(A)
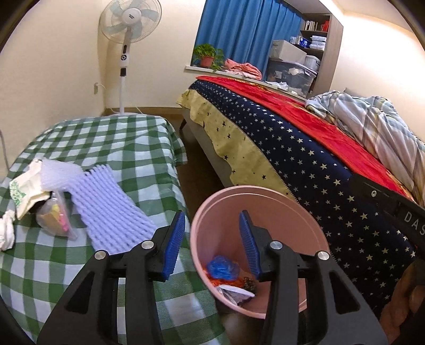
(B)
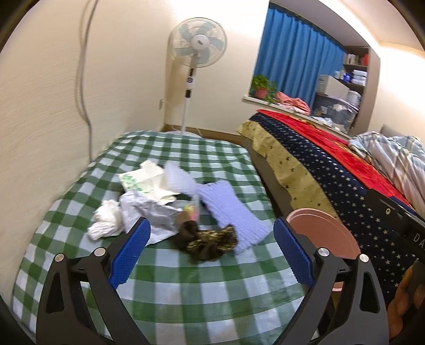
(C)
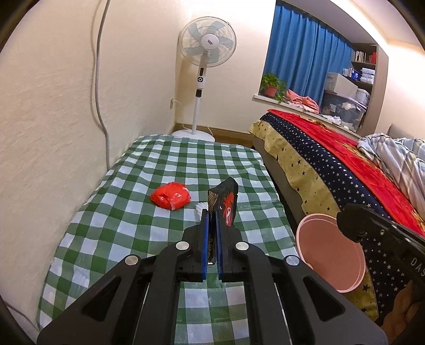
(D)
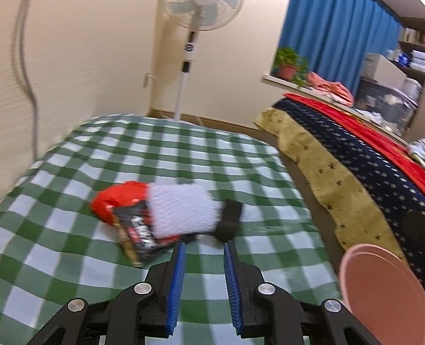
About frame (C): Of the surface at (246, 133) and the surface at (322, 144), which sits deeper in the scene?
the surface at (246, 133)
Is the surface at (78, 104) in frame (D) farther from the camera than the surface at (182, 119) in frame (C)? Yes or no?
no
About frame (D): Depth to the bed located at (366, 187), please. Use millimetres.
442 millimeters
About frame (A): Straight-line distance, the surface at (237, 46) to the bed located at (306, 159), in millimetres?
2236 millimeters
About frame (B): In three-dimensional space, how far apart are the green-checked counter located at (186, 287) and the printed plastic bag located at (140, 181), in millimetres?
191 millimeters
